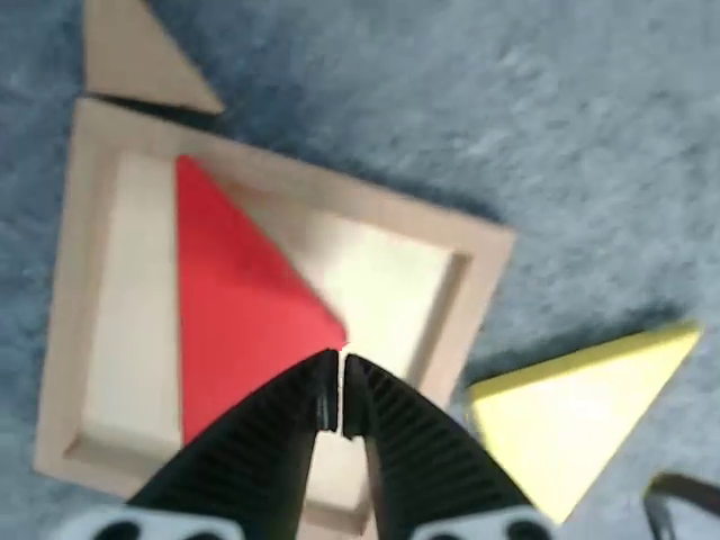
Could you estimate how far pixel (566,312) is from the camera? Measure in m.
about 0.154 m
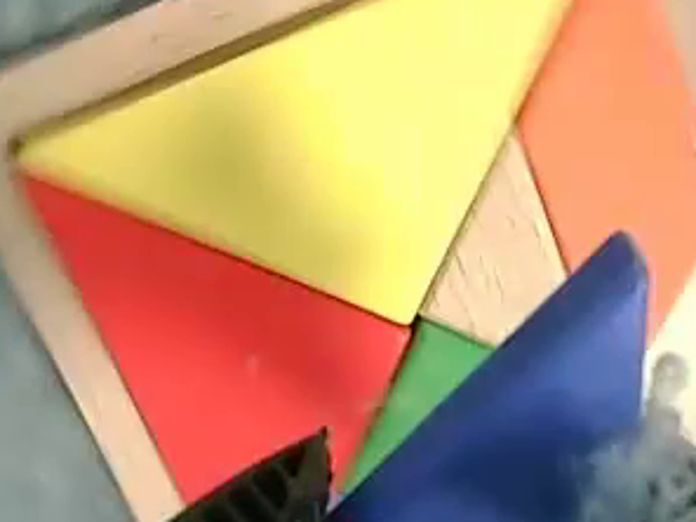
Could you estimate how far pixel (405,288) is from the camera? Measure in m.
about 0.179 m
